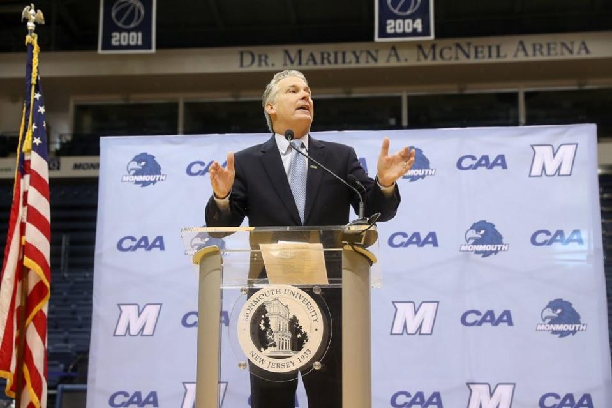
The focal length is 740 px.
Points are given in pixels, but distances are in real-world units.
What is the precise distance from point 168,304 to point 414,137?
177 cm

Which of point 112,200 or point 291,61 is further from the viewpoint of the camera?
point 291,61

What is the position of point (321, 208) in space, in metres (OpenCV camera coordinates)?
(0.05, 0.01, 2.43)

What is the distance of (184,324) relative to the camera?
4379 mm

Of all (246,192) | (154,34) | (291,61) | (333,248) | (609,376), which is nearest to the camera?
(333,248)

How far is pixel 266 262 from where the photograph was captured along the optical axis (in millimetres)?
1921

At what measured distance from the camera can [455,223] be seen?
4.33 m

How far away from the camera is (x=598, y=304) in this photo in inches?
163

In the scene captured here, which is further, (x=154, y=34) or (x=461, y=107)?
(x=461, y=107)

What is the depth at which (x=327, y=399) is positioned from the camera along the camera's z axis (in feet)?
6.30

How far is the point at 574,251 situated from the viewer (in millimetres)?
4207

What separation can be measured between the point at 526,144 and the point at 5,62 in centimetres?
993

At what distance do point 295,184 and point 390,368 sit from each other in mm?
2091

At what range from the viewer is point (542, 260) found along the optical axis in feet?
13.9

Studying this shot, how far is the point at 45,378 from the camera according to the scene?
431cm

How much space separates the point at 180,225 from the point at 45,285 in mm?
852

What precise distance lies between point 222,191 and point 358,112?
10.0 m

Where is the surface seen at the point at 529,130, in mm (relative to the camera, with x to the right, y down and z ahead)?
(1313, -431, 4371)

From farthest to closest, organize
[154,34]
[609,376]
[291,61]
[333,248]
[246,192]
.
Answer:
[291,61]
[154,34]
[609,376]
[246,192]
[333,248]

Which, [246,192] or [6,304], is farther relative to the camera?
[6,304]

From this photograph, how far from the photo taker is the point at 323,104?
1216 centimetres

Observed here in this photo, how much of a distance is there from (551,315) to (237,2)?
29.2 ft

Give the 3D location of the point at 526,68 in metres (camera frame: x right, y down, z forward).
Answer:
(3.37, -2.06, 11.34)
